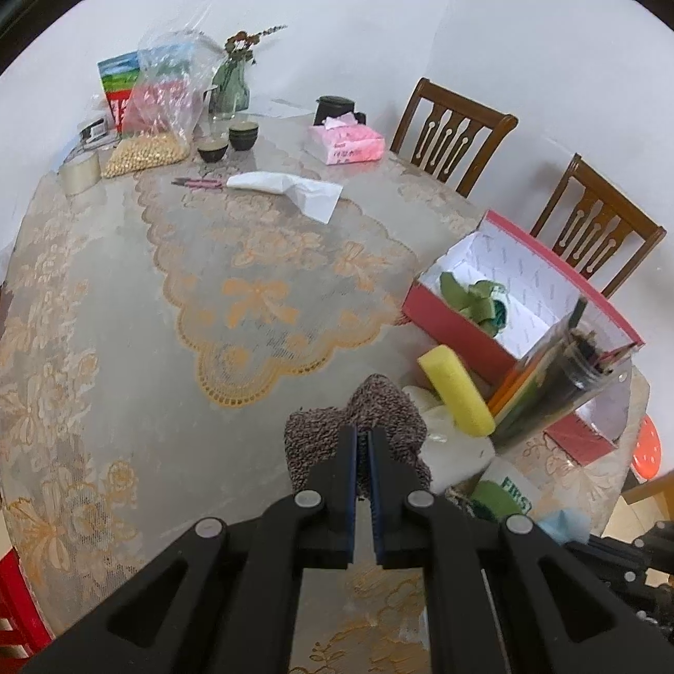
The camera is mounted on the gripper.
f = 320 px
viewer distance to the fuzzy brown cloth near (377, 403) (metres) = 0.140
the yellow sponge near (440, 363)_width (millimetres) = 25
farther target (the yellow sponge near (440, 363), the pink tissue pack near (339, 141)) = pink tissue pack
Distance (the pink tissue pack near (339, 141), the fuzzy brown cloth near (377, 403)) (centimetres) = 55.1
